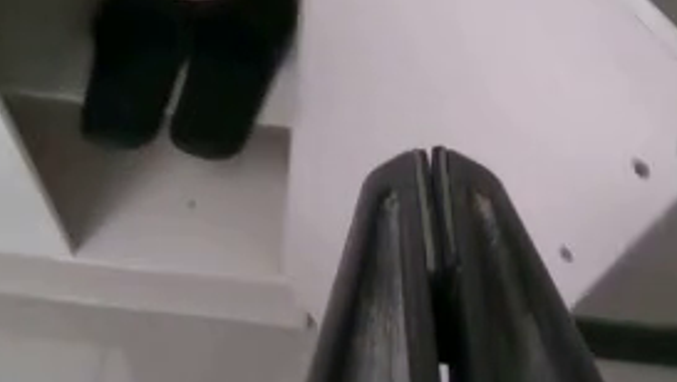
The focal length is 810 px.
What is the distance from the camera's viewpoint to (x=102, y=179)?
96.3 cm

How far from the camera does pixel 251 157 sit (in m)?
0.977

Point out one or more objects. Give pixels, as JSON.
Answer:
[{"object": "open door", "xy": [479, 50]}]

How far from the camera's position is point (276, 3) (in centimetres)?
74.0

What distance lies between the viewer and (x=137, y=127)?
72.9 centimetres

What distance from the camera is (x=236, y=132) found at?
2.444 ft
